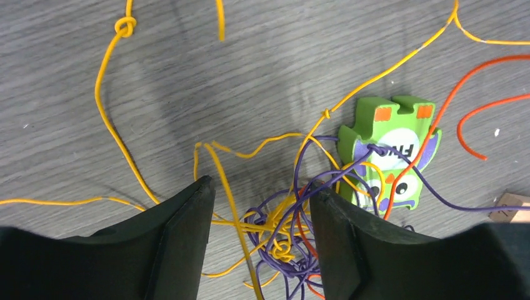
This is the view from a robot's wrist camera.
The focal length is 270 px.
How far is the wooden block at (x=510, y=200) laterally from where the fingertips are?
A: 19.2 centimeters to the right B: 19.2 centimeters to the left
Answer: A
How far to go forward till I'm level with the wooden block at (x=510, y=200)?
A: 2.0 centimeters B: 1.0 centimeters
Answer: A
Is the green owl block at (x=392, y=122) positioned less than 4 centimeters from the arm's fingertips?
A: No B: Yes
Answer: A
